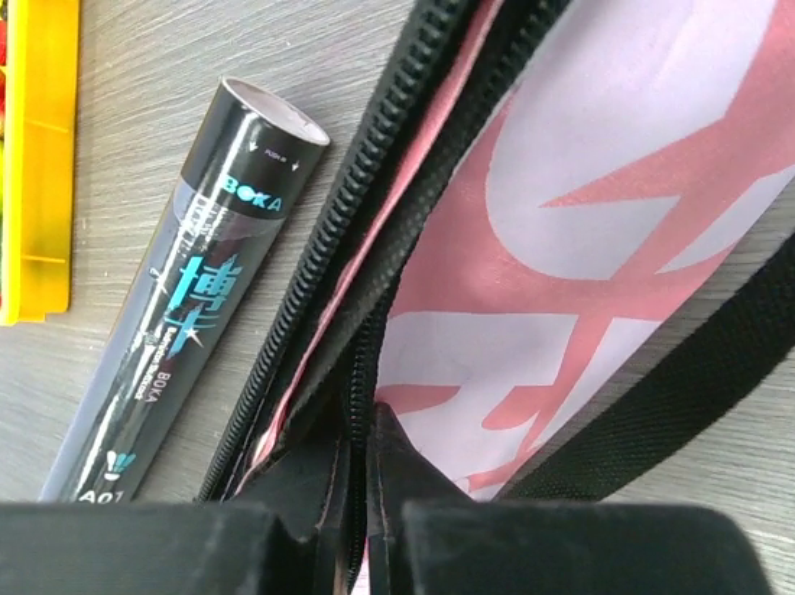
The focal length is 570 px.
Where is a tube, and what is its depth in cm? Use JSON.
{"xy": [256, 150], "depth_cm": 29.3}
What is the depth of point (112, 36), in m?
0.501
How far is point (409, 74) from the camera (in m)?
0.071
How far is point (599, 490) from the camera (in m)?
0.236
